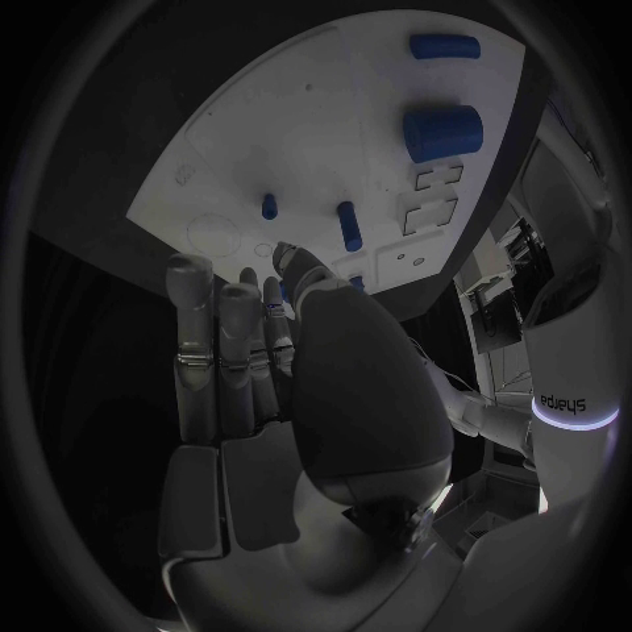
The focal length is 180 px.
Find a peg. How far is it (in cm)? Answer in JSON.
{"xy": [348, 224], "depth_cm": 14.5}
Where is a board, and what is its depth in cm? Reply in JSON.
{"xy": [304, 119], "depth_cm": 8.6}
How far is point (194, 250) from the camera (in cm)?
18.0
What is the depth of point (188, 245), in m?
0.170
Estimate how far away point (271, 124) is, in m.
0.085
